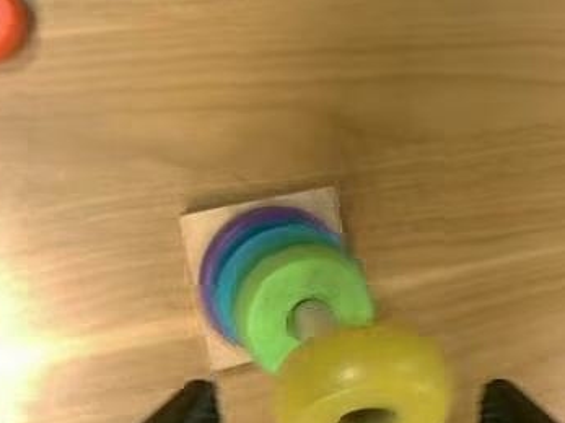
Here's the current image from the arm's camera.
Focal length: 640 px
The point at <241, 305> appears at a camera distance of 24.8 centimeters.
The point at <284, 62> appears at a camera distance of 35.5 centimeters.
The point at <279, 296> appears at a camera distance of 24.1 centimeters.
